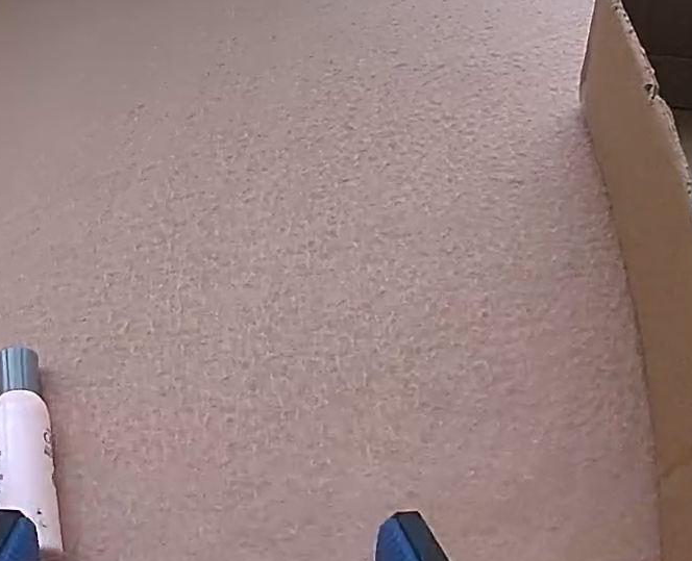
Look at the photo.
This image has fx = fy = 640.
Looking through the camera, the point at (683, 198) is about 14.6 centimetres away.
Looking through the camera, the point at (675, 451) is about 15.6 centimetres away.
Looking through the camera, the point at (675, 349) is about 15.8 centimetres away.
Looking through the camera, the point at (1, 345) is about 21.1 centimetres away.
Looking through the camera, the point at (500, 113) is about 24.4 centimetres away.
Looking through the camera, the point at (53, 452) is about 18.8 centimetres away.
